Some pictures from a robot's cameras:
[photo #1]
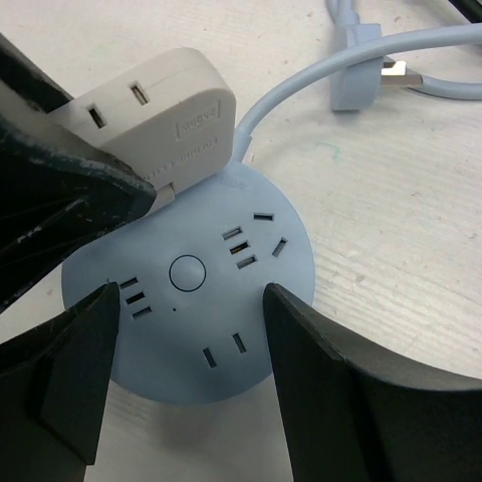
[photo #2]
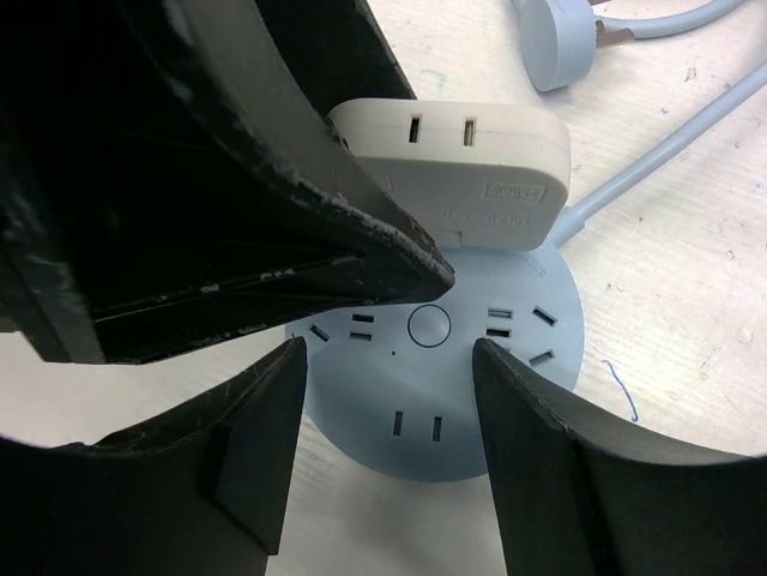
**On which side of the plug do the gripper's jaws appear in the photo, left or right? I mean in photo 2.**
left

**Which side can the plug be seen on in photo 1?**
left

